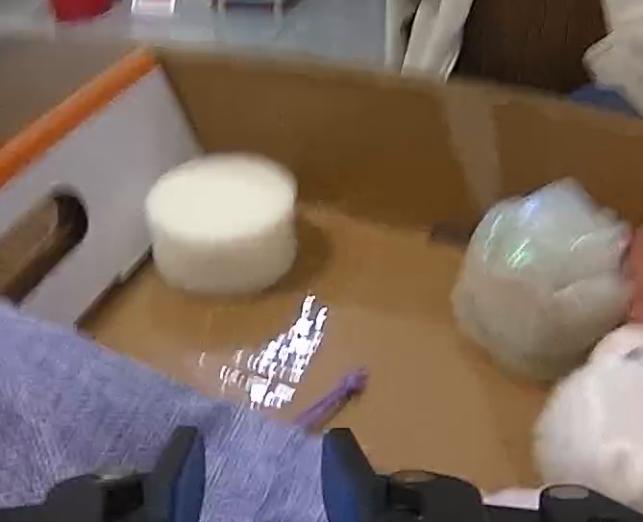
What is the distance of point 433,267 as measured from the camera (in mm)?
292

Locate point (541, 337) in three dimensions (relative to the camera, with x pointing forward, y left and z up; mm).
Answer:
(226, -72, -25)

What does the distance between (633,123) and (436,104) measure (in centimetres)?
7.9

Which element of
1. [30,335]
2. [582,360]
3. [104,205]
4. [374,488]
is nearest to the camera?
[374,488]

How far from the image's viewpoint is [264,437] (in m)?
0.210

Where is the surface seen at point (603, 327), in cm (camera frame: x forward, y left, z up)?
(22.2, -9.3, -2.1)

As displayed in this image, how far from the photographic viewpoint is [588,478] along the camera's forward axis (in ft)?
0.559

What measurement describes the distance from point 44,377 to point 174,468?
102 mm

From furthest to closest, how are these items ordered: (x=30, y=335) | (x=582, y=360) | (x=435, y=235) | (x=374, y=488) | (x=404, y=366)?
(x=435, y=235) > (x=404, y=366) > (x=582, y=360) > (x=30, y=335) > (x=374, y=488)

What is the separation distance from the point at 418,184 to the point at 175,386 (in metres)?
0.140

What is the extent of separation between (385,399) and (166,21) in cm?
260.5

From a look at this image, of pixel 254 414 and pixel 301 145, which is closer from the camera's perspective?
pixel 254 414

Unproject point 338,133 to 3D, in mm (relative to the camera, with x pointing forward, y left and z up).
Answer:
(301, -8, 54)

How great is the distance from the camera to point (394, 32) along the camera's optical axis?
92.8cm

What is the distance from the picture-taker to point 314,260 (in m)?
0.298

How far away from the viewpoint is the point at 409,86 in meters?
0.278

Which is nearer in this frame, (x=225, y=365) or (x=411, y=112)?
(x=225, y=365)

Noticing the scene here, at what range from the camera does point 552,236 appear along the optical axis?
22.2 cm

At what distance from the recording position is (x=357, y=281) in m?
0.288

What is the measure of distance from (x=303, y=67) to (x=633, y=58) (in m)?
0.655

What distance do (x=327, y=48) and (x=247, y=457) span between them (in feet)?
7.407

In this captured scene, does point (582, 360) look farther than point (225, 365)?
No

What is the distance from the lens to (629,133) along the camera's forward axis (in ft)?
0.827
